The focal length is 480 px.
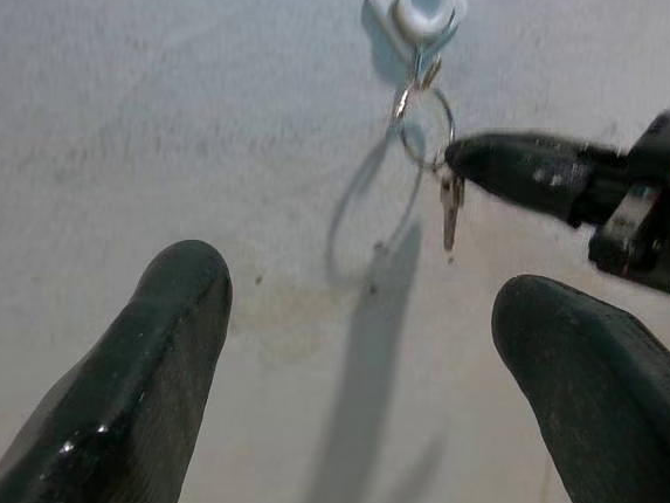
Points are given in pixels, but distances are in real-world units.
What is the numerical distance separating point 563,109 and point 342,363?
19.2 cm

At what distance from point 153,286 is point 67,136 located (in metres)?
0.14

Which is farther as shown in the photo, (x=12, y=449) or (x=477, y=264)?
(x=477, y=264)

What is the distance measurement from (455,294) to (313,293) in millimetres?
89

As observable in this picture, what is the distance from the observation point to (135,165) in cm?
19.7

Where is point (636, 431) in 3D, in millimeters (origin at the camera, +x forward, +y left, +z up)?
(62, -40, -24)

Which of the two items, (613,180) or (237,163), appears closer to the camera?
(613,180)

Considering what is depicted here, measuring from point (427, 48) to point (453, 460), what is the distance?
0.896ft

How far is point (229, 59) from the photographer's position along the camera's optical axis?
0.20 m

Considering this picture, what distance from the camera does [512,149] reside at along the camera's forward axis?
200mm

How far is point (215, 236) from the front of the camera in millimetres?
220

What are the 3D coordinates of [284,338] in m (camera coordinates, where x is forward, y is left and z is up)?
(0.250, 0.027, -0.046)

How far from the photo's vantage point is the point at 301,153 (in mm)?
222

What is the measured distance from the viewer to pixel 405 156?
242 millimetres

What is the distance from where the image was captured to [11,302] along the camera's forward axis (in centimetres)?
19.5

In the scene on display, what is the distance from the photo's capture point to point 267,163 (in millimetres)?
218

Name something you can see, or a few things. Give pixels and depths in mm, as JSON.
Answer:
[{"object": "small key", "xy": [451, 207], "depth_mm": 263}]

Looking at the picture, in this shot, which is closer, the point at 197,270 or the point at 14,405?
the point at 197,270
